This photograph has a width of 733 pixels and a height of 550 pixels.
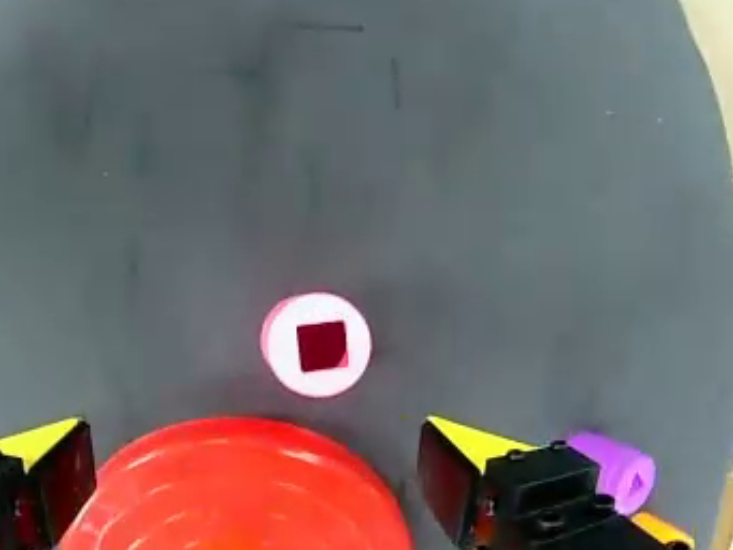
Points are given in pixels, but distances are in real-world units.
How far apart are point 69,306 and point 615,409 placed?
0.983 ft

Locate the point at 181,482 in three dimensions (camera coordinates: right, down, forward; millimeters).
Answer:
(-70, 84, 158)

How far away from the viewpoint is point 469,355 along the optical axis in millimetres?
216

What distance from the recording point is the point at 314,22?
216mm

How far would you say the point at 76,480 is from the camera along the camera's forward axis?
9.3cm

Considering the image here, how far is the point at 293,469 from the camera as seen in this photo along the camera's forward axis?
0.556 feet

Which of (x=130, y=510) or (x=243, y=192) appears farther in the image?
(x=243, y=192)

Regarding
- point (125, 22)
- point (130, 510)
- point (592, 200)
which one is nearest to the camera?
point (130, 510)

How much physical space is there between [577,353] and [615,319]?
3.5 cm

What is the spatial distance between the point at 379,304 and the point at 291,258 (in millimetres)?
45

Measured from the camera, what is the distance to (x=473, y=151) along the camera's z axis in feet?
0.743

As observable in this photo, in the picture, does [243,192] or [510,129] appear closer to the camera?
[243,192]

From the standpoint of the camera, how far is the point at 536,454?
0.096 meters

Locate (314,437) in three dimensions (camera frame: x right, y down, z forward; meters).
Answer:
(-0.021, 0.071, 0.190)

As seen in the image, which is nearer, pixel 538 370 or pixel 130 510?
pixel 130 510

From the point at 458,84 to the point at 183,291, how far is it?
17.7cm

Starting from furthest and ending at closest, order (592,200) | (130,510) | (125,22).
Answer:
(592,200)
(125,22)
(130,510)

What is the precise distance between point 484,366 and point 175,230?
0.161 metres

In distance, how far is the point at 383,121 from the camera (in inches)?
8.58

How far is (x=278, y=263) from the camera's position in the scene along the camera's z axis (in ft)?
0.659

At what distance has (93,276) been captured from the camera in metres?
0.182

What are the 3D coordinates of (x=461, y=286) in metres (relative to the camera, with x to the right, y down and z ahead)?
(0.046, 0.006, 0.218)

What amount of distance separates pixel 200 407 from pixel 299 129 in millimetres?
138
